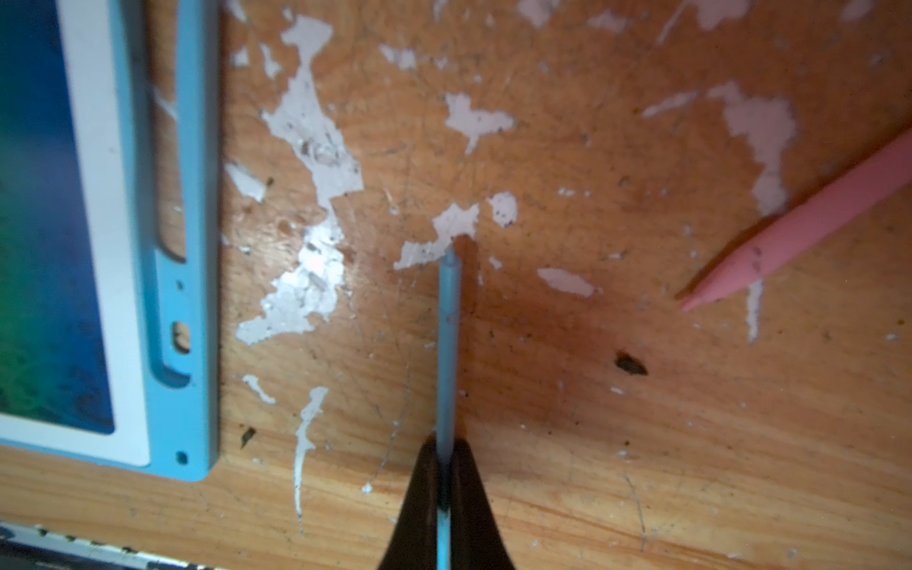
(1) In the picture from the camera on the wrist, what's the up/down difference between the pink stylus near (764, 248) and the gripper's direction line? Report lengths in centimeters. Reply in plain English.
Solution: Estimate: 6.2cm up.
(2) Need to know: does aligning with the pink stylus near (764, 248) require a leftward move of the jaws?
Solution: nope
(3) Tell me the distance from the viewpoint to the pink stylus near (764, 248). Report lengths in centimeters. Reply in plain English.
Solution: That's 7.1cm.
